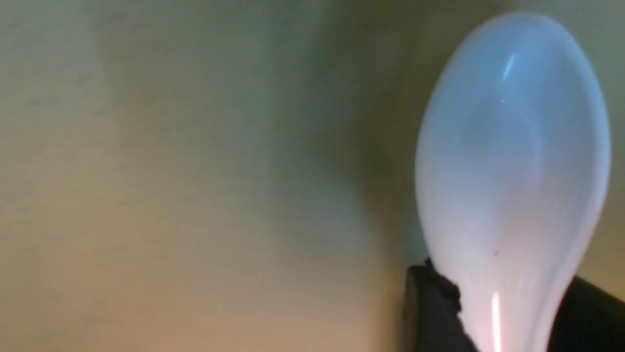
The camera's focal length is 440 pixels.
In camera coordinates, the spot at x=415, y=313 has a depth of 9.3 centimetres.
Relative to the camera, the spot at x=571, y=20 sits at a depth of 12.4 centimetres.
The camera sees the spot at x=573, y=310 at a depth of 9.2 centimetres.
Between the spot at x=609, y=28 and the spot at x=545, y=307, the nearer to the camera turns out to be the spot at x=545, y=307.
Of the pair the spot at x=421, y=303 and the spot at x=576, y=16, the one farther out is the spot at x=576, y=16.
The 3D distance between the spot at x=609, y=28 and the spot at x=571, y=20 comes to 1.1 centimetres.
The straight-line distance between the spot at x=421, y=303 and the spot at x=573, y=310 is 3.1 centimetres.
